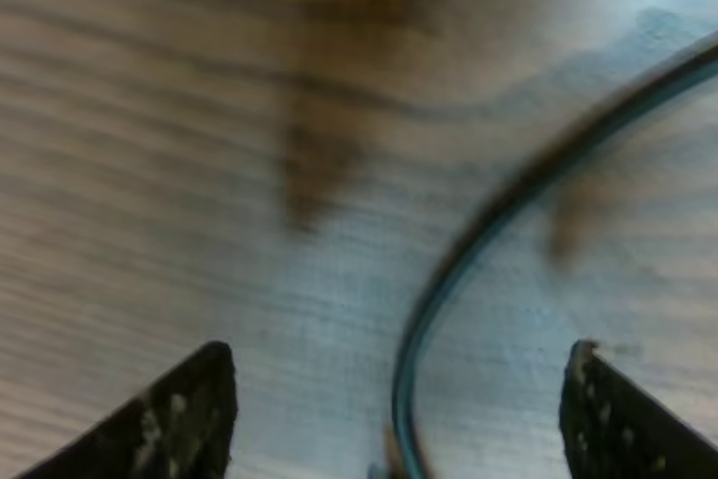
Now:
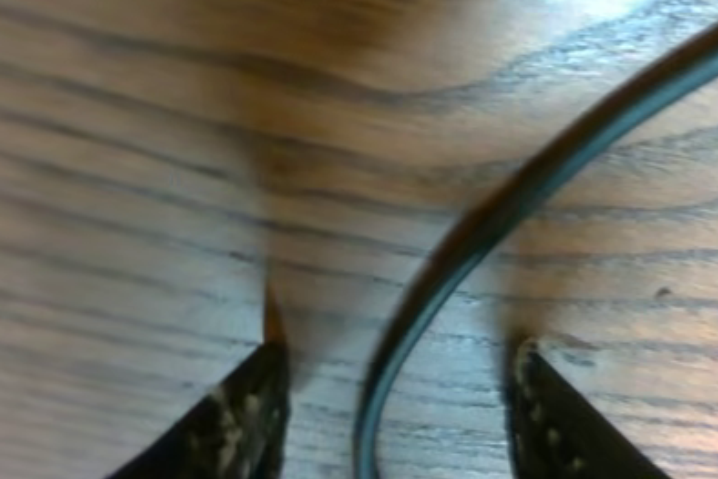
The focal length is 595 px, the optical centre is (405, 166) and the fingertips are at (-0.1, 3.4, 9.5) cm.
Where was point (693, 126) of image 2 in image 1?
[667, 136]
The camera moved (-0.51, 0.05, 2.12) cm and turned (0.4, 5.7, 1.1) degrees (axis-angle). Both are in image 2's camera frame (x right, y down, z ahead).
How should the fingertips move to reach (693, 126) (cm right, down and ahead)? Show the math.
Match in image 1: (667, 136)
Lens distortion: small
Corrected for the turn = (667, 136) rotated by (-0.4, -5.7, -1.1) degrees = (598, 137)
Shift in x = 598 - 693 = -95 px
Pixels from centre = 598 - 405 = 193 px
Depth = (focal length × move right - pixels from centre × move ahead) / shift = (595 × (-0.51) - 193 × 2.12) / (-95) = (-303.45 - 409.16) / (-95) = -712.61 / (-95) = 7.5 cm
Right of the camera = (x - centre x) × depth / focal length = (693 - 405) × 7.5 / 595 = 3.6 cm
Down from the camera = (y - centre y) × depth / focal length = (126 - 166) × 7.5 / 595 = -0.5 cm
Offset = (right, down, depth) - fingertips = (3.6, -0.5, 7.5) - (-0.1, 3.4, 9.5) = (3.7, -3.9, -2.0) cm
Between the fingers? no
